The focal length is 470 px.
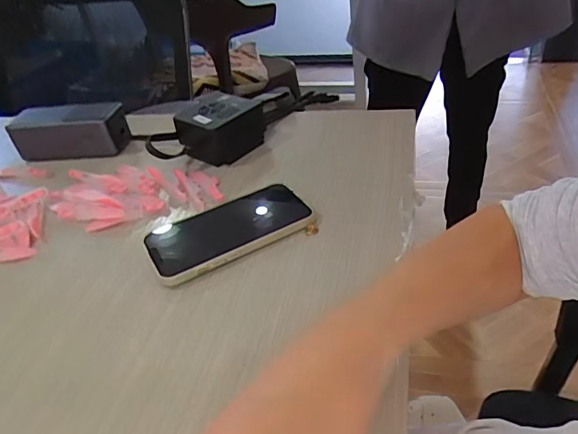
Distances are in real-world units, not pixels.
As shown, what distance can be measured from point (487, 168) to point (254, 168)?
4.553 feet

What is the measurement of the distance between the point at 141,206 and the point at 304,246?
17.1 centimetres

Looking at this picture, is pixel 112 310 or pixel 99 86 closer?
pixel 112 310

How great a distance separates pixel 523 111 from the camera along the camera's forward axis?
2.168 meters

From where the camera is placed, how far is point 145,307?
0.365m

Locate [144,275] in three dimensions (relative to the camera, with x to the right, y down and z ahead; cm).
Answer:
(-11.7, 4.8, 38.9)

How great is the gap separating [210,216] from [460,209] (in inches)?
55.81

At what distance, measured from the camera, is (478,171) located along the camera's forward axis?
1.598 metres

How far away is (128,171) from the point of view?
512 millimetres

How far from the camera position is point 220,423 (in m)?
0.202

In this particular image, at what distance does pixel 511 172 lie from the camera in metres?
1.724

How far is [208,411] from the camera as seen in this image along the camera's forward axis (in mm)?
295

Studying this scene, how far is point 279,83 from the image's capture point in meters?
1.456

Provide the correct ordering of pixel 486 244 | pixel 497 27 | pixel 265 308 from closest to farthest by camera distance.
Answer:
pixel 486 244
pixel 265 308
pixel 497 27

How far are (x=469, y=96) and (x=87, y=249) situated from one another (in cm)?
105.5

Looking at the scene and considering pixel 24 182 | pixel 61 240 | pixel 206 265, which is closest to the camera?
pixel 206 265

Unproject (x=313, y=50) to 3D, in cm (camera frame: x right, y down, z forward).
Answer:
(12.8, -85.2, 239.1)

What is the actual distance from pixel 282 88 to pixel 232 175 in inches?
41.32

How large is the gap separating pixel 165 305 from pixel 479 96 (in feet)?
3.703

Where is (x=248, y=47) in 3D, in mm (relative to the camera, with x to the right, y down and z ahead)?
(-124, -524, 1457)

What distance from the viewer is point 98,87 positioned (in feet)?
5.720

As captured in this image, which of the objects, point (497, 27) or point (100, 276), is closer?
point (100, 276)

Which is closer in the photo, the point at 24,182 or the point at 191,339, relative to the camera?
the point at 191,339
